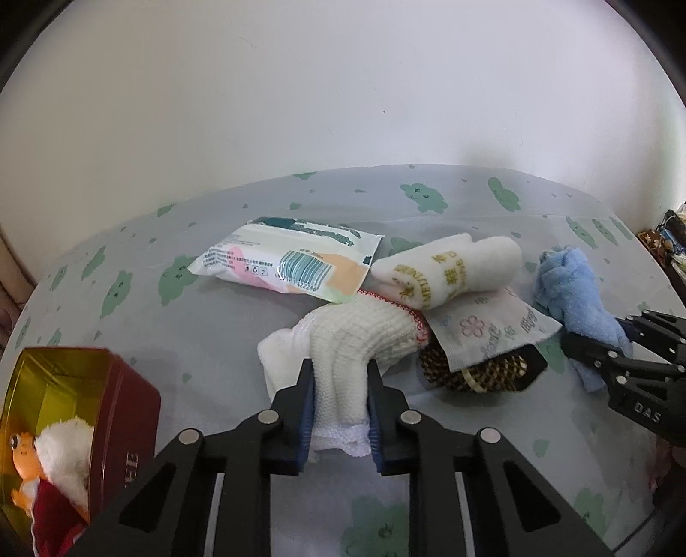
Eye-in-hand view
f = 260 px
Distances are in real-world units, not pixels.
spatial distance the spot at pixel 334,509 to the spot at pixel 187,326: 6.3 in
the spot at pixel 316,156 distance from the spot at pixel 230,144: 4.5 in
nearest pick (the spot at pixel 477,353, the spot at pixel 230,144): The spot at pixel 477,353
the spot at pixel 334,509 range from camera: 3.8 in
